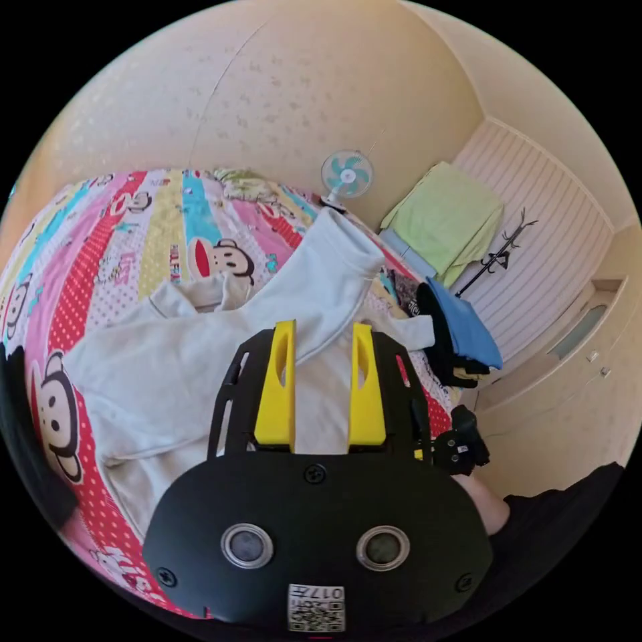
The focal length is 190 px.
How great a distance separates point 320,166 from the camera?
116.5cm

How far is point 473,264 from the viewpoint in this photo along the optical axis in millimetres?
1713

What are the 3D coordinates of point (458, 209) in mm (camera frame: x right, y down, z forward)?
(1445, -1267, 1483)

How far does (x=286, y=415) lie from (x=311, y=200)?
153.0 centimetres

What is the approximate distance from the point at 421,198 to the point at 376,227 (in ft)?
2.20

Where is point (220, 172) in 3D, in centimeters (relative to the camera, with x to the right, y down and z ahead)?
(-61.4, -91.7, 79.1)

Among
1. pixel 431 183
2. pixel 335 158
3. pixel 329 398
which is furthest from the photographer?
pixel 431 183

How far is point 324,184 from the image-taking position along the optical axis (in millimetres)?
1167

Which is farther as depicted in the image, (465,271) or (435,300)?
(465,271)

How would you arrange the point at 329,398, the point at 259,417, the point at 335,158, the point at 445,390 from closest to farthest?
the point at 259,417 → the point at 329,398 → the point at 445,390 → the point at 335,158

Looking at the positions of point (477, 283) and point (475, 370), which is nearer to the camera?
point (475, 370)

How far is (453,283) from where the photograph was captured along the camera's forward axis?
6.101 feet

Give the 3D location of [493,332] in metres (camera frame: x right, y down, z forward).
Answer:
(2.133, 0.062, 1.812)

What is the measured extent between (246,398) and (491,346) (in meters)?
0.74

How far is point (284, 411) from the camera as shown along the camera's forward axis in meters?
0.07

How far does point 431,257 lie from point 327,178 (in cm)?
134.8

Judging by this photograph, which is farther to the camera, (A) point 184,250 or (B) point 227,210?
(B) point 227,210

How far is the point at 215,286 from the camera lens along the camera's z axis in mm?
329

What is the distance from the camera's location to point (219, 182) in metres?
0.78

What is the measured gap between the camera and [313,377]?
34.4 centimetres

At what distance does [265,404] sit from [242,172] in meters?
1.26

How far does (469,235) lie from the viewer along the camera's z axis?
1.48 m

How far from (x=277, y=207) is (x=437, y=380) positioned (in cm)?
103.1
